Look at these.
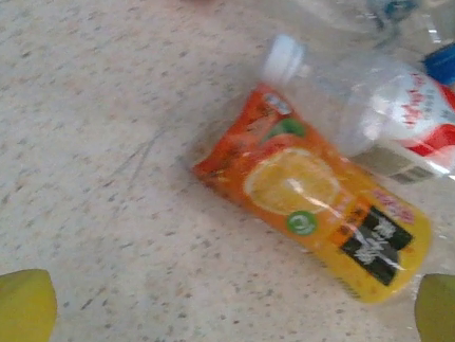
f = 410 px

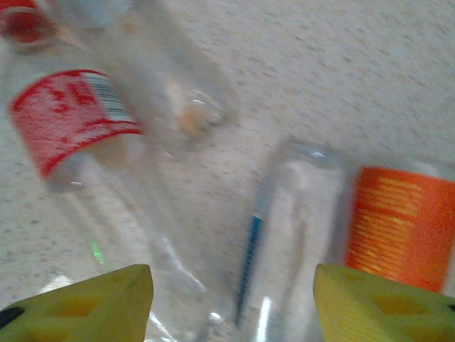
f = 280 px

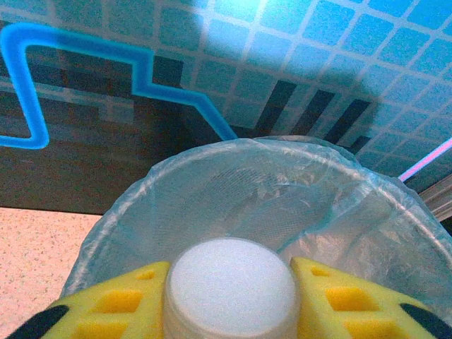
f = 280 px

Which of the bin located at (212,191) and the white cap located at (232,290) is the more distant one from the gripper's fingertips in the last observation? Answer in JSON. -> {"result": "bin"}
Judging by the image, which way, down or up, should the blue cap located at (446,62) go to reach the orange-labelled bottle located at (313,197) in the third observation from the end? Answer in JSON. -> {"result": "down"}
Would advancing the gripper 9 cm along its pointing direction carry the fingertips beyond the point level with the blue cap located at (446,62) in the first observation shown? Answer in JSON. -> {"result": false}
